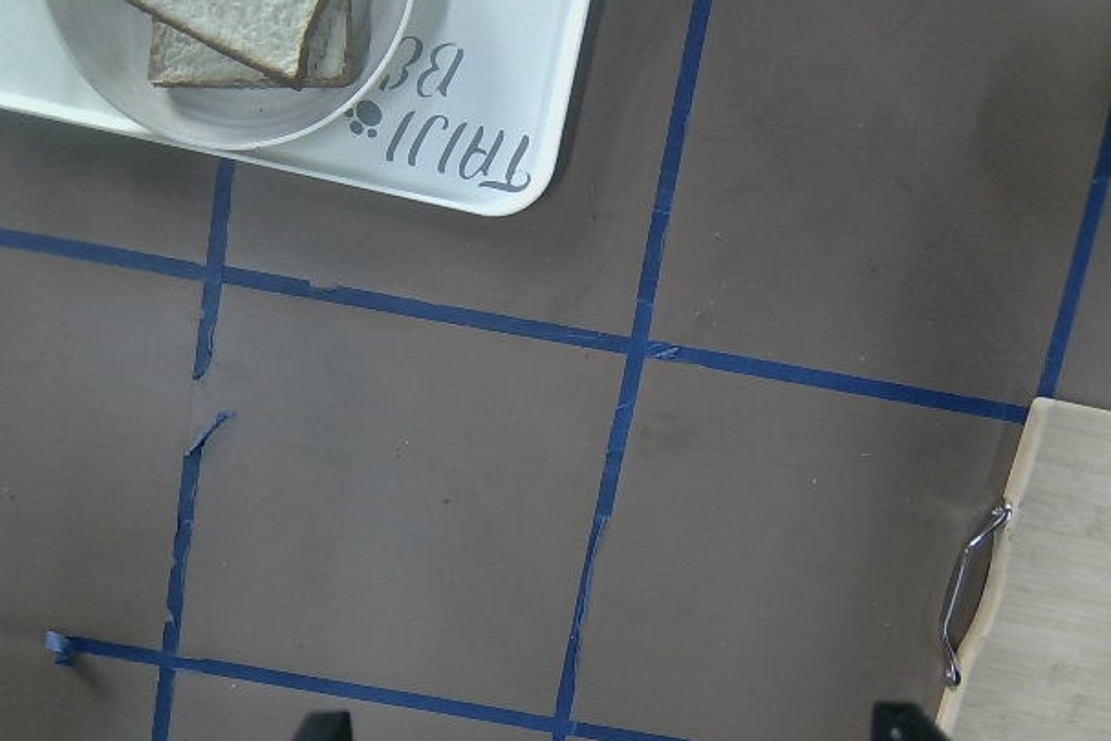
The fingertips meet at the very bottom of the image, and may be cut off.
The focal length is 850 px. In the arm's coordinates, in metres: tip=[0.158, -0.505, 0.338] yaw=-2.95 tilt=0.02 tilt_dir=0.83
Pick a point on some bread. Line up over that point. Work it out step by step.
Bread: pixel (257, 21)
Spot straight below the gripper: (574, 458)
Offset right in the image ≈ -0.155 m
Offset up in the image ≈ 0.231 m
Image right, in the arm's axes = (cos(yaw), sin(yaw)) = (cos(-2.95), sin(-2.95)) = (-0.982, -0.190)
Image up, in the arm's axes = (-sin(yaw), cos(yaw)) = (0.190, -0.982)
Move = offset right · image right + offset up · image up = -0.155 · (-0.982, -0.190) + 0.231 · (0.190, -0.982) = (0.196, -0.197) m
Goal = tip + move = (0.158, -0.505) + (0.196, -0.197) = (0.354, -0.702) m
Length of the move = √(0.196² + (-0.197)²) = 0.278 m
Already lined up (within 0.02 m)? 0.278 ≥ 0.02, so no
